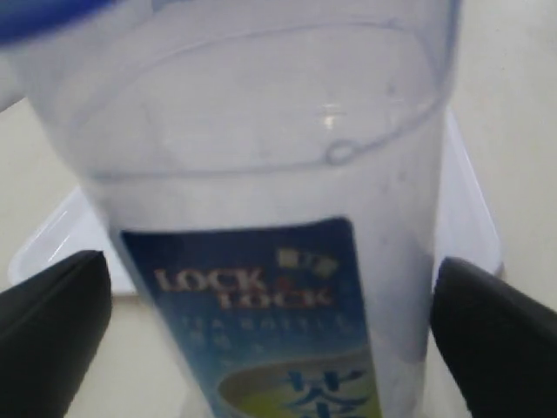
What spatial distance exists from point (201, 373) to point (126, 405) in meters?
0.10

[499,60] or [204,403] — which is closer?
[204,403]

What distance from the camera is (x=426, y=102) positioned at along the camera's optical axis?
0.33 metres

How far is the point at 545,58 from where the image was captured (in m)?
0.35

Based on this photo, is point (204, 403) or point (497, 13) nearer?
point (204, 403)

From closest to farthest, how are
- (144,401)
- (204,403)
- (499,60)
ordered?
(204,403) < (144,401) < (499,60)

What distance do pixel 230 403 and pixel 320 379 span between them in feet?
0.08

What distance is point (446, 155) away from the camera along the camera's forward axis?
0.27 meters

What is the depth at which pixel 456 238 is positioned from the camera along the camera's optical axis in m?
0.21

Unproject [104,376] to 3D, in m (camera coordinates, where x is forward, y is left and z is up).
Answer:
(0.184, 0.073, -0.079)

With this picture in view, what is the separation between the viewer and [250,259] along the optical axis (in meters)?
0.07

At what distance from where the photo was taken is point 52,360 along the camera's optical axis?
84 millimetres

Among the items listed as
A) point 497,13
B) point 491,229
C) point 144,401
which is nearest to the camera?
point 144,401

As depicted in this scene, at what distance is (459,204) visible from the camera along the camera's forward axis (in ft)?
0.75

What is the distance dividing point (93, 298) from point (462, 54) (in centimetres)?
39.1

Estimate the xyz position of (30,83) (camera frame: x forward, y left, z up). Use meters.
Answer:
(0.532, 0.304, 0.131)

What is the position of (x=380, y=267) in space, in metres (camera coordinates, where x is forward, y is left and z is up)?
(0.205, -0.050, -0.037)

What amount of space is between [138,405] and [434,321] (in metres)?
0.12

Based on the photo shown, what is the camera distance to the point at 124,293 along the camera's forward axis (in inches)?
8.57

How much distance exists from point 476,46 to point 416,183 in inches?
8.84

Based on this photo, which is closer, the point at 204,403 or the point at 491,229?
the point at 204,403

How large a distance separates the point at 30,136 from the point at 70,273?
1.313ft

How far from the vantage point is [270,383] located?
86 millimetres
